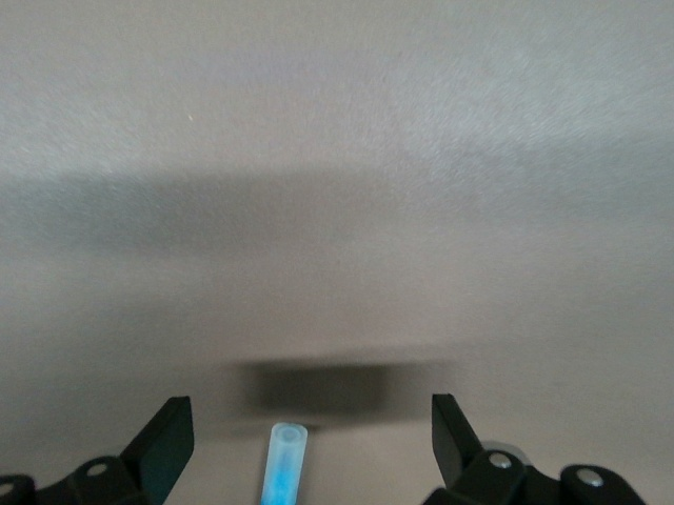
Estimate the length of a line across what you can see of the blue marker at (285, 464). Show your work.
True span: about 1.6 cm
Edges: (266, 462), (302, 467)
Span in the image = sqrt((302 - 266)^2 + (467 - 462)^2) = 36 px
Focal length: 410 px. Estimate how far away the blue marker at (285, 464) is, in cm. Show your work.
Distance = focal length * true span / span in the image = 410 * 1.6 / 36 = 18.2 cm
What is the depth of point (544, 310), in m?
0.169
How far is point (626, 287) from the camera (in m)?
0.167
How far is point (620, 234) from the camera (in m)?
0.163
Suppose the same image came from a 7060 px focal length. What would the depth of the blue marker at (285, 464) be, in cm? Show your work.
Distance = focal length * true span / span in the image = 7060 * 1.6 / 36 = 313.8 cm
